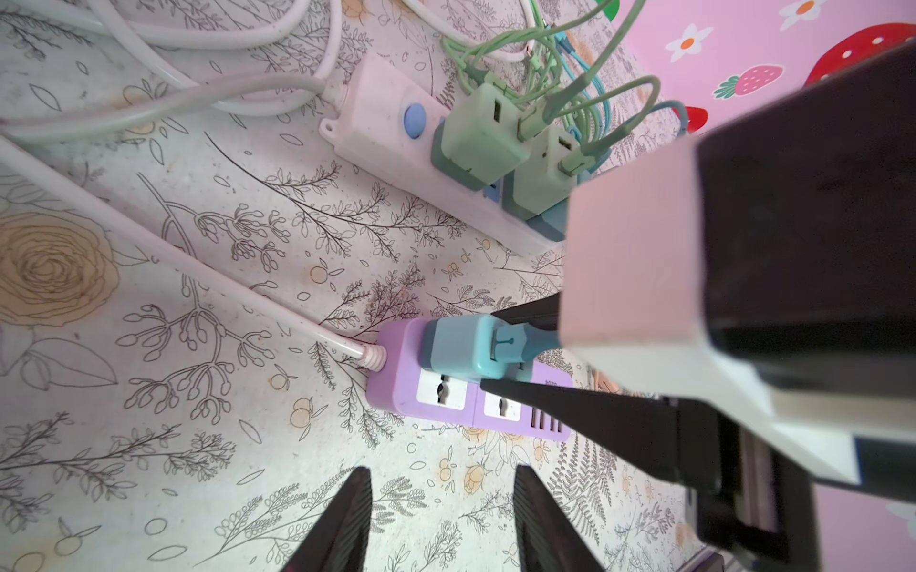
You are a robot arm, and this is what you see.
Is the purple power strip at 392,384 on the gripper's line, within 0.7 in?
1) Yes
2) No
2
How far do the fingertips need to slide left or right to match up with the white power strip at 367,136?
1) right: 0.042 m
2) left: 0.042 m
2
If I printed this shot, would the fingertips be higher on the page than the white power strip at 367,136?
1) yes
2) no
2
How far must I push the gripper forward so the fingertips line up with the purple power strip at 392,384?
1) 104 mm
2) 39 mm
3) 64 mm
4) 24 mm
3
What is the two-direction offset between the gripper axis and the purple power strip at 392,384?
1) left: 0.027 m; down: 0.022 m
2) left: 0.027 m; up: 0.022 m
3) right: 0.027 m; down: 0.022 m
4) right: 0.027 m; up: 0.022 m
1
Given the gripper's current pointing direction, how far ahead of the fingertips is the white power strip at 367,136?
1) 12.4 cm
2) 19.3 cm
1
